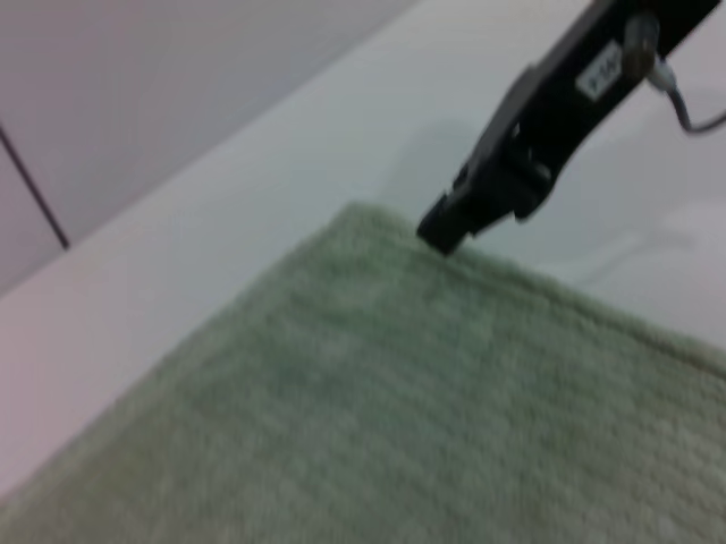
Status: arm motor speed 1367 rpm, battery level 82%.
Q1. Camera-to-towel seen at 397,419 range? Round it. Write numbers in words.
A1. twenty-nine centimetres

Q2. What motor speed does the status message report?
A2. 1367 rpm

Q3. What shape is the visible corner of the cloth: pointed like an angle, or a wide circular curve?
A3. The cloth's visible corner is an angle with a slightly rounded tip.

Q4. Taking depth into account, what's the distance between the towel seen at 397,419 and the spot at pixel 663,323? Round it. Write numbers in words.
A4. thirteen centimetres

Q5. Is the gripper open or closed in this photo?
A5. It looks closed

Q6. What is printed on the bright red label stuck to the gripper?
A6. The label on the gripper is white or pale grey, not bright red, and its small print is too blurry to read for certain.

